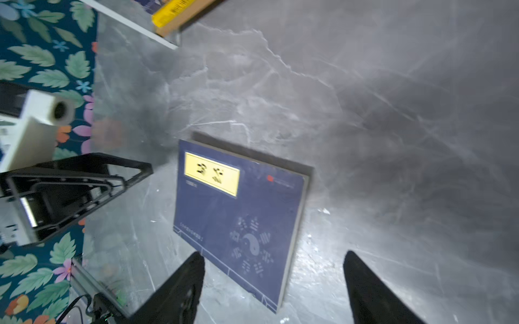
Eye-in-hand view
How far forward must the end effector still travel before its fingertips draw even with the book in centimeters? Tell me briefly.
9.5 centimeters more.
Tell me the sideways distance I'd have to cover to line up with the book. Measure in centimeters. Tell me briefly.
Around 3.5 centimeters to the left.
